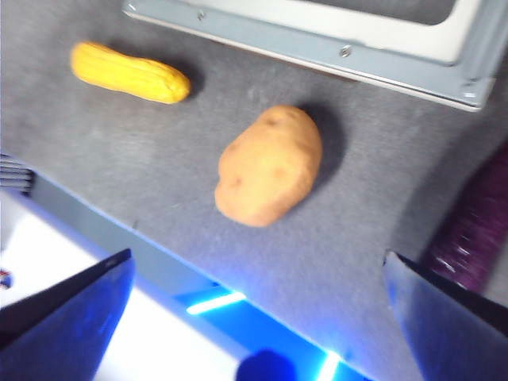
**Question:** Left or right of the gripper: the purple oblong sweet potato?
**Answer:** Looks like right.

**Question:** From fingertips to the yellow corn cob, what's the distance? Roughly is fine.
**Answer:** The gap is 25 cm.

**Question:** What's the along-axis gap between the gripper tips and the purple oblong sweet potato? Roughly is fine.
**Answer:** The purple oblong sweet potato: 6 cm.

